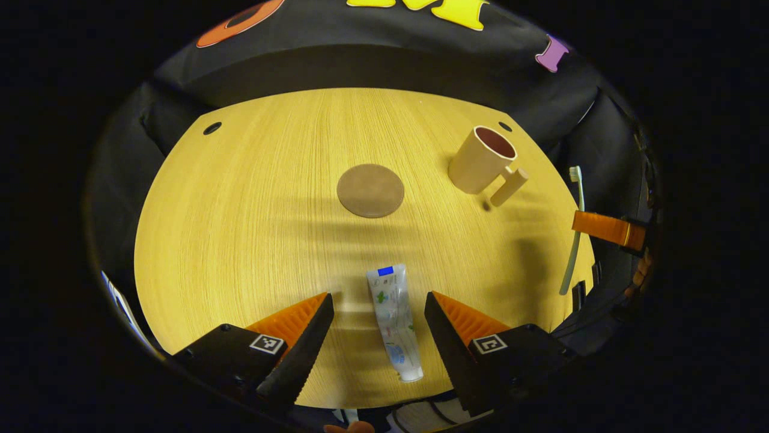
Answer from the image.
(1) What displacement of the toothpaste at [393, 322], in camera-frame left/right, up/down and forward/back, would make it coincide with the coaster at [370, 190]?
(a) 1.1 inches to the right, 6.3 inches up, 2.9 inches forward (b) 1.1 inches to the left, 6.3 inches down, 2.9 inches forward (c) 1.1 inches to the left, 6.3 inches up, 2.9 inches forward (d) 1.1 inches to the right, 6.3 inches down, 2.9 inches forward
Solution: c
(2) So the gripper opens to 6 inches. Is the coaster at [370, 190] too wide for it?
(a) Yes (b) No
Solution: b
